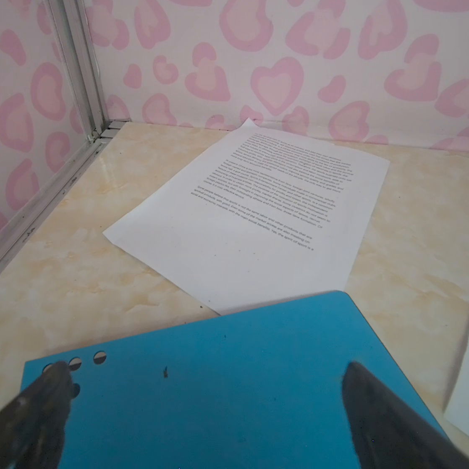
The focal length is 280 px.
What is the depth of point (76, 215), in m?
0.298
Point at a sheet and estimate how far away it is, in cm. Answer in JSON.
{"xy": [249, 230], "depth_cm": 28.0}
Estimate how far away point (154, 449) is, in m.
0.150
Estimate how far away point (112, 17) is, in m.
0.398
